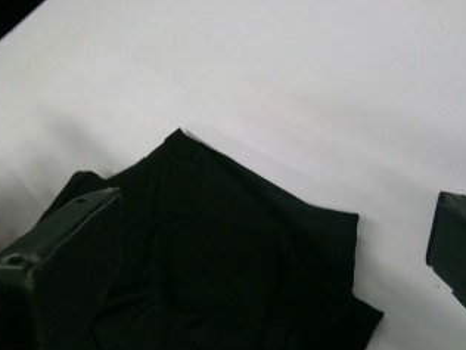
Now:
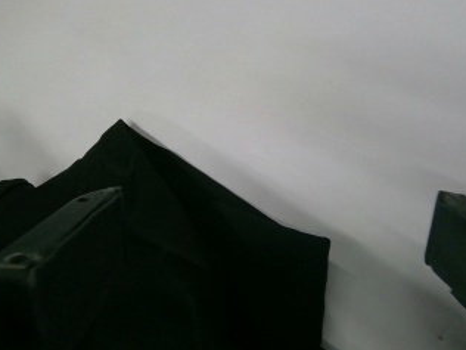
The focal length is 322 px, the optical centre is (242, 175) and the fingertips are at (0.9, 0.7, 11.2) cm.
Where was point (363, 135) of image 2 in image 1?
[379, 146]
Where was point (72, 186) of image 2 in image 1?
[144, 178]
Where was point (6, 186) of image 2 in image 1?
[82, 176]
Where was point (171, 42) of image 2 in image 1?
[220, 70]
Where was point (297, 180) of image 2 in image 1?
[329, 177]
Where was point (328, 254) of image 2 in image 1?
[356, 226]
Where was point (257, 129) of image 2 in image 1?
[295, 139]
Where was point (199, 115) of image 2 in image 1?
[247, 128]
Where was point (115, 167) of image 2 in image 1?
[181, 163]
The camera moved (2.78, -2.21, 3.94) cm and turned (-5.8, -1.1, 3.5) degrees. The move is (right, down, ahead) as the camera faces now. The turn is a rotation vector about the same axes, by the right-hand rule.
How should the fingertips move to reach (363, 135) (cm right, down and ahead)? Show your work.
In image 1: (379, 146)
Lens distortion: small
With the camera's turn undone = (379, 146) rotated by (5.8, 1.1, -3.5) degrees = (386, 104)
Disparity in y = 104 - 135 = -31 px
Pixels from centre = 104 - 175 = -71 px
Depth = (focal length · move down - pixels from centre · move ahead) / disparity = (322 · (-2.21) - (-71) · 3.94) / (-31) = (-711.62 - (-279.74)) / (-31) = -431.88 / (-31) = 13.9 cm
Right of the camera = (x - centre x) · depth / focal length = (363 - 242) · 13.9 / 322 = 5.2 cm
Down from the camera = (y - centre y) · depth / focal length = (135 - 175) · 13.9 / 322 = -1.7 cm
From the fingertips = (right, down, depth) - fingertips = (5.2, -1.7, 13.9) - (0.9, 0.7, 11.2) = (4.3, -2.4, 2.7) cm
Between the fingers? no
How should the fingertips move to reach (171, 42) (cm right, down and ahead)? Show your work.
In image 1: (220, 70)
Lens distortion: small
With the camera's turn undone = (220, 70) rotated by (5.8, 1.1, -3.5) degrees = (218, 34)
Disparity in x = 218 - 171 = 47 px
Pixels from centre = 218 - 242 = -24 px
Depth = (focal length · move right - pixels from centre · move ahead) / disparity = (322 · 2.78 - (-24) · 3.94) / 47 = (895.16 - (-94.56)) / 47 = 989.72 / 47 = 21.1 cm
Right of the camera = (x - centre x) · depth / focal length = (171 - 242) · 21.1 / 322 = -4.7 cm
Down from the camera = (y - centre y) · depth / focal length = (42 - 175) · 21.1 / 322 = -8.7 cm
From the fingertips = (right, down, depth) - fingertips = (-4.7, -8.7, 21.1) - (0.9, 0.7, 11.2) = (-5.6, -9.4, 9.9) cm
Between the fingers? no
